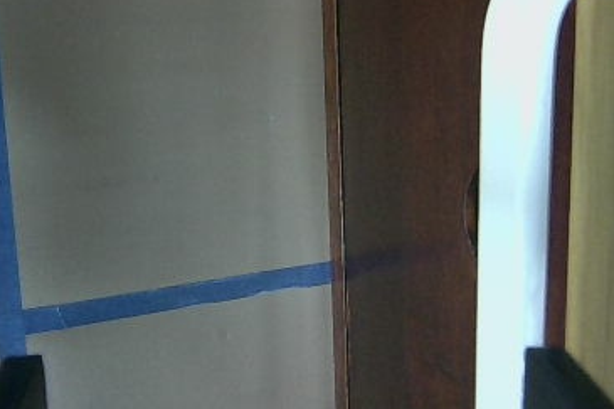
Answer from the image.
Prompt: I'm aiming for the drawer located at x=418, y=101: left or right from here?
Response: right

Prompt: what's the forward distance to the drawer located at x=418, y=101 from the fingertips along the tool axis
Give it in m. Number only.
Response: 0.097

Prompt: To center the gripper's aim on the drawer located at x=418, y=101, which vertical direction in the camera picture?
Response: up

